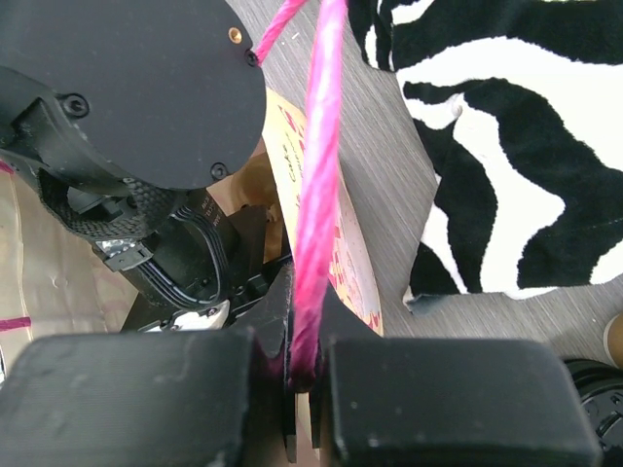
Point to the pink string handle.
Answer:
[316,195]

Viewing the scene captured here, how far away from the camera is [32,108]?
109mm

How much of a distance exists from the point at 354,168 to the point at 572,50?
0.215 meters

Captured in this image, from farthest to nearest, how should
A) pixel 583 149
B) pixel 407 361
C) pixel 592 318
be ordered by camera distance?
1. pixel 592 318
2. pixel 583 149
3. pixel 407 361

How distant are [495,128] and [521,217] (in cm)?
7.1

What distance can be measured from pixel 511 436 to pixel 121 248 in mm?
174

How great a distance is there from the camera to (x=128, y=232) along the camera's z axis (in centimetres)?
16.0

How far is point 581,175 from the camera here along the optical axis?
259mm

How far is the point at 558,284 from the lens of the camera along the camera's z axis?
292mm

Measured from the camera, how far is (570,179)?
0.864ft

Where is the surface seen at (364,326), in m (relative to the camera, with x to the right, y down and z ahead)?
(0.012, 0.022, 0.090)

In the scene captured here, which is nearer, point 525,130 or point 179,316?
point 179,316

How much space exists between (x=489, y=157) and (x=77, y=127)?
0.294 m

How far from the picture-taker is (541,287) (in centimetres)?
30.3

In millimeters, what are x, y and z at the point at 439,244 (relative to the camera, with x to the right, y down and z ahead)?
(119, 11, 357)

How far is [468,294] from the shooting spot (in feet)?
1.211

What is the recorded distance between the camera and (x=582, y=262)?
0.276 metres

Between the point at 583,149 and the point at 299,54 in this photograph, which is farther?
the point at 299,54
